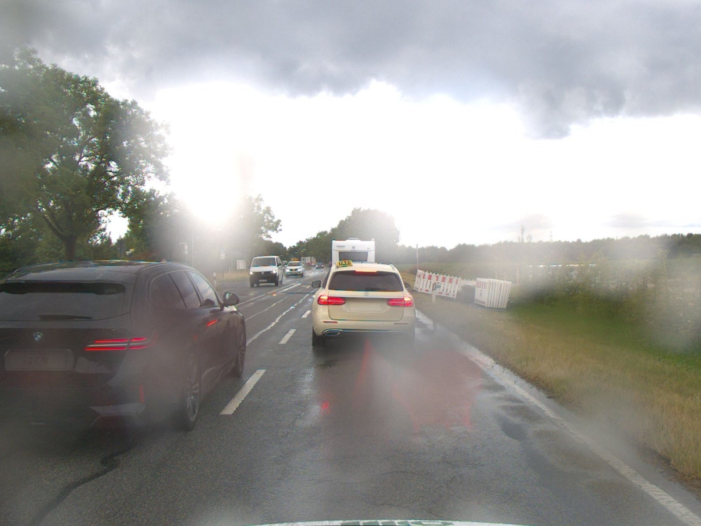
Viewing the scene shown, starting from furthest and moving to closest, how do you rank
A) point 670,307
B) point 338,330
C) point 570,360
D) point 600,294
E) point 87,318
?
1. point 600,294
2. point 670,307
3. point 338,330
4. point 570,360
5. point 87,318

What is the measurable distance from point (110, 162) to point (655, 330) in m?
31.5

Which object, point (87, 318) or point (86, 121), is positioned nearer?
point (87, 318)

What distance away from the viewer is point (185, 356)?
5.04 m

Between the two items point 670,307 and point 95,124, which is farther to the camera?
point 95,124

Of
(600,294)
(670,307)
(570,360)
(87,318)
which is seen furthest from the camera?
(600,294)

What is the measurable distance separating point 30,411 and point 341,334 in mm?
7190

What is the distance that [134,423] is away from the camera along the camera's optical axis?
4.98 metres

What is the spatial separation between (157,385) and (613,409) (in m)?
4.42

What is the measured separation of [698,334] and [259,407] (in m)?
10.9

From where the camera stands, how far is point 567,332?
683 inches

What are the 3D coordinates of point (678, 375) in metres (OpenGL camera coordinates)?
(5.04, -1.65, -10.81)

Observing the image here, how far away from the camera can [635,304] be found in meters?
18.4

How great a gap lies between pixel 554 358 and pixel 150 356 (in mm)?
6799

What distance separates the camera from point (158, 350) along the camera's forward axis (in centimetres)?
508

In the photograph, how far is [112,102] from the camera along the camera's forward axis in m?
44.8

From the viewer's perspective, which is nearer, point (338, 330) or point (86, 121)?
point (338, 330)

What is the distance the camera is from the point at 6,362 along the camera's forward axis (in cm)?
484

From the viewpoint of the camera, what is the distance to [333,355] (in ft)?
38.1

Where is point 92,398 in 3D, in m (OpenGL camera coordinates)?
(-1.77, -0.88, -4.86)

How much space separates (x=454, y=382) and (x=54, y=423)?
5.50 meters

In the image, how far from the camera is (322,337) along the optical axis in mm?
11956

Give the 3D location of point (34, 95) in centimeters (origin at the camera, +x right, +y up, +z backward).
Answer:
(-1367, 692, -3078)
